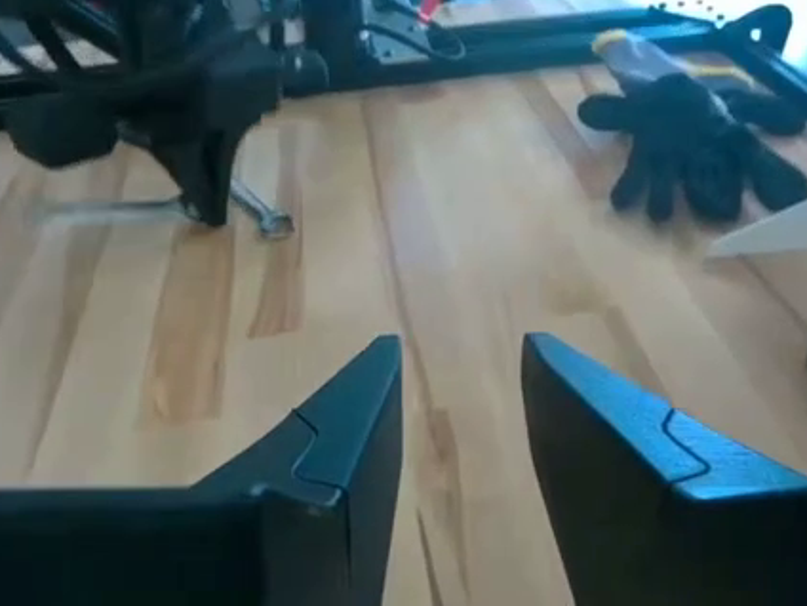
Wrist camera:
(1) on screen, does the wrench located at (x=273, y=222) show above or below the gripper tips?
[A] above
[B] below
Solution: [A] above
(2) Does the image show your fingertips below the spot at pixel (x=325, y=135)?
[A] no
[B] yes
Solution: [B] yes
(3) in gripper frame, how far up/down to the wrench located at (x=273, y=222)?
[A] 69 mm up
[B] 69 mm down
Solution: [B] 69 mm down
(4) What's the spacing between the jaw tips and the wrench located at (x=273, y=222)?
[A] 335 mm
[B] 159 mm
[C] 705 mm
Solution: [A] 335 mm
